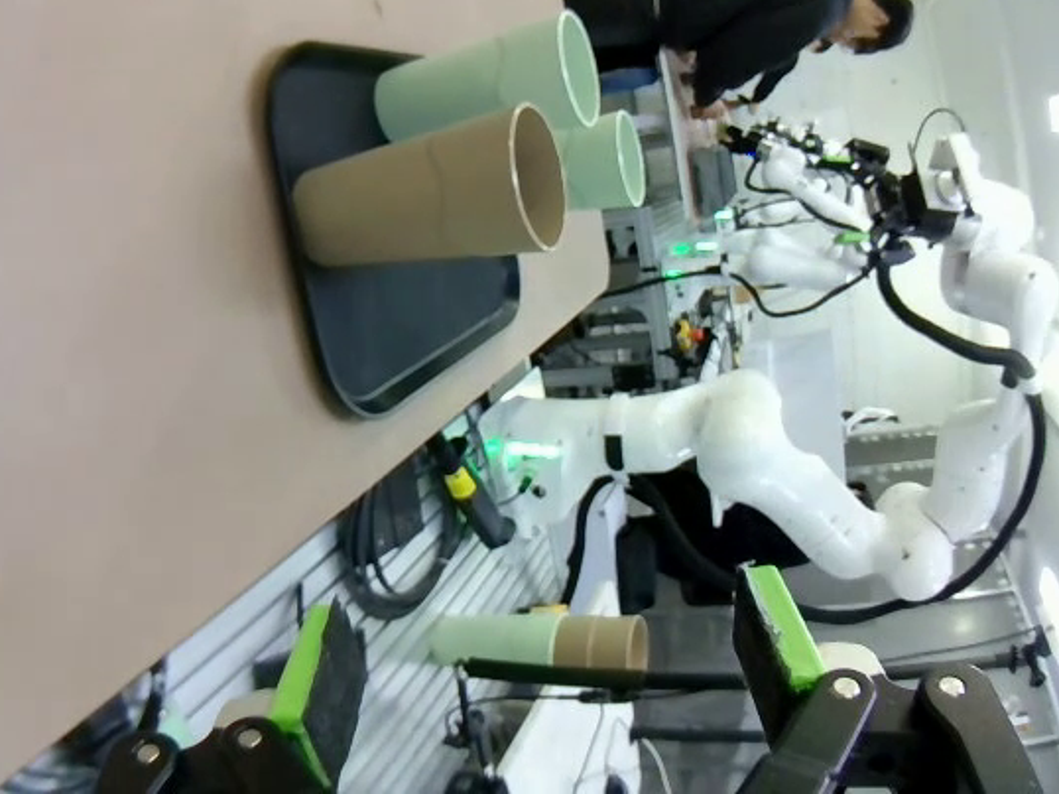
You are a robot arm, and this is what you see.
Measured along its longest side, the tan cup at (475, 188) is about 164 mm.
The tan cup at (475, 188) measures 69 mm across.
Given the tan cup at (475, 188) and the tray, the farther one from the lens is the tray.
